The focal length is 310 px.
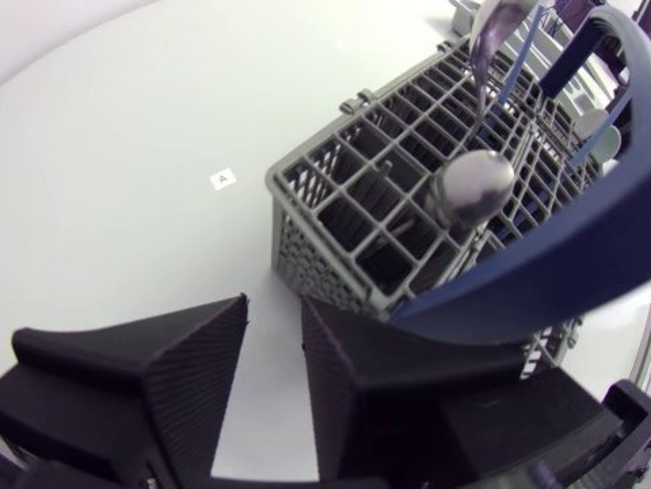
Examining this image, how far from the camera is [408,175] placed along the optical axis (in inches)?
4.76

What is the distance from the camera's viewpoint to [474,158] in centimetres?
9.9

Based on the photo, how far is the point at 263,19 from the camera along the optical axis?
0.32 m

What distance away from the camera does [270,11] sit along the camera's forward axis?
1.072 ft

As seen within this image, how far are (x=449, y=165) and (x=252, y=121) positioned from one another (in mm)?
203

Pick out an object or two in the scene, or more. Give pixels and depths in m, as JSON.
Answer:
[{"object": "metal spoon bowl", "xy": [472, 184], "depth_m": 0.098}, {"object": "basket", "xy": [328, 245], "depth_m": 0.102}]

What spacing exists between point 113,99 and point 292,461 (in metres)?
0.37

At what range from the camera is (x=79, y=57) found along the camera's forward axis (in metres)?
0.25

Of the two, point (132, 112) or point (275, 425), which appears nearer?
point (275, 425)

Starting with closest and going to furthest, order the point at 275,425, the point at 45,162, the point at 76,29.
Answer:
1. the point at 275,425
2. the point at 45,162
3. the point at 76,29

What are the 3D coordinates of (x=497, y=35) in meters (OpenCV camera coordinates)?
(0.067, -0.074, 0.081)

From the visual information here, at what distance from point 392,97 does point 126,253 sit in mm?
209

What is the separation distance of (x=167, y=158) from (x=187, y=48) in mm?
166

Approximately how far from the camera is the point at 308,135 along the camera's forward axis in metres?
0.26

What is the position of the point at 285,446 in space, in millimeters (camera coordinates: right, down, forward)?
(-23, 138, 176)

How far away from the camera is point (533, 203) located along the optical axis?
129mm

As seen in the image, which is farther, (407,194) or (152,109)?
(152,109)

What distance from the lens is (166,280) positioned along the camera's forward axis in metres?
0.20
